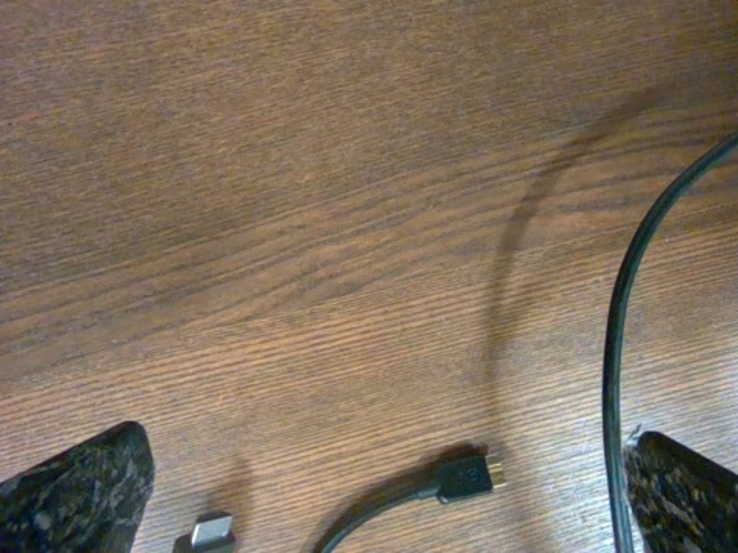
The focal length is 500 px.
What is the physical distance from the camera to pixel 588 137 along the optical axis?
204mm

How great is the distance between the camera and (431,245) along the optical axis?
0.660 ft

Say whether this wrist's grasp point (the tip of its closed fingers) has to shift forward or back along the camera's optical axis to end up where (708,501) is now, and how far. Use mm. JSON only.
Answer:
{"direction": "back", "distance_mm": 24}

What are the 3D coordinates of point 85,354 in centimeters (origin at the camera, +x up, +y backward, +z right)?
(-3.0, -19.7, -10.8)

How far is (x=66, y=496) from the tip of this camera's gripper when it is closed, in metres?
0.053

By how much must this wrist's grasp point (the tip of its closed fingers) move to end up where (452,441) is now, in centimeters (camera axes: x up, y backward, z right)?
(-3.3, -10.4, 2.9)

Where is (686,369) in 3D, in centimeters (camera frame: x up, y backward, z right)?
(-4.0, -20.3, 13.5)

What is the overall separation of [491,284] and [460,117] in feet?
0.229

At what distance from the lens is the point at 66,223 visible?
198 mm

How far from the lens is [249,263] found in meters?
0.199

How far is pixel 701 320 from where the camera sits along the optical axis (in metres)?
0.203

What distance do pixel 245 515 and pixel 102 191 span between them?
0.451 feet

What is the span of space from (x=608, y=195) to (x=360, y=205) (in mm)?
104

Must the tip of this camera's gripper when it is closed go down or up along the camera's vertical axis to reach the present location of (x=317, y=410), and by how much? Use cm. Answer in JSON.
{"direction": "down", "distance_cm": 1.9}

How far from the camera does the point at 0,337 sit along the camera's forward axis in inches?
7.73

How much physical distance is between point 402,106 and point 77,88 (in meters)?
0.126

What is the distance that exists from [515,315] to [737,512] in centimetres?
13.7

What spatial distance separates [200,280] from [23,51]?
11.1cm

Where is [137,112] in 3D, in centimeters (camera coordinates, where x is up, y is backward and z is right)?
(6.4, -20.0, -9.0)

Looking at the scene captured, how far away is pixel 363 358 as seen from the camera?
0.199 m

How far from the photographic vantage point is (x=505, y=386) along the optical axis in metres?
0.200

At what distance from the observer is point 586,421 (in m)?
0.201
